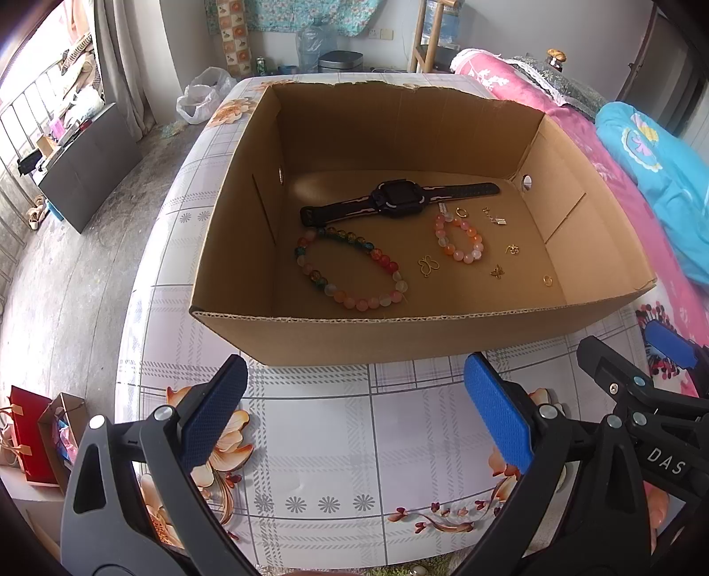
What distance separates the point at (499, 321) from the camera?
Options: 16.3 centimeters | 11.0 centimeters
11.0 centimeters
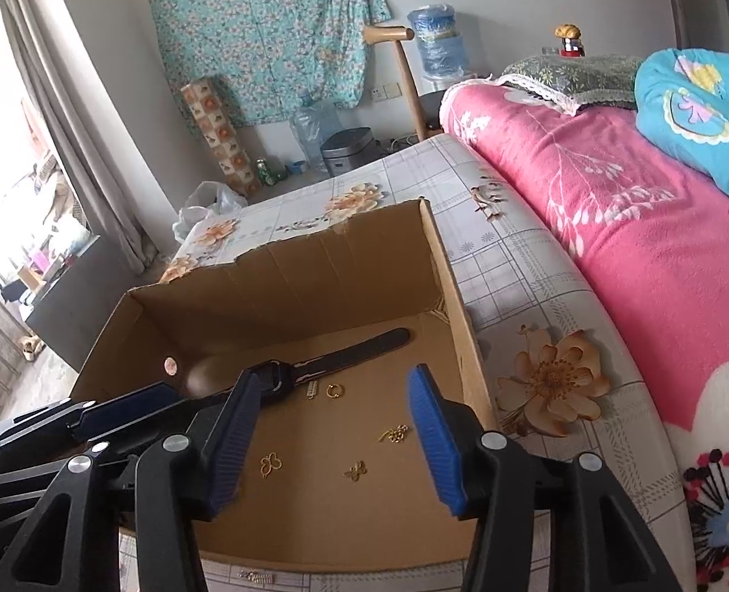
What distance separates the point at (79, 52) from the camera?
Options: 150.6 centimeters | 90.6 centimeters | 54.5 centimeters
90.6 centimeters
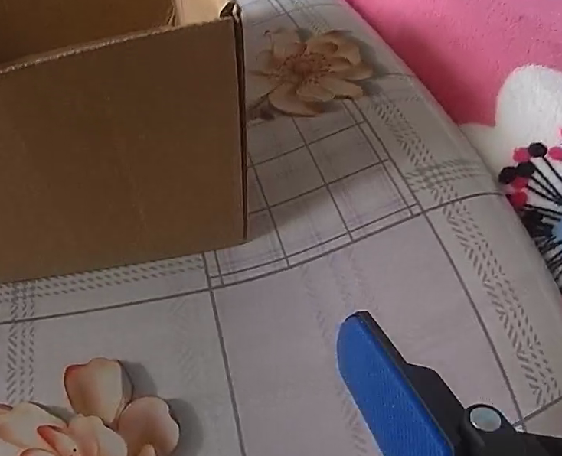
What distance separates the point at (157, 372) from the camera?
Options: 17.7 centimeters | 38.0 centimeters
17.7 centimeters
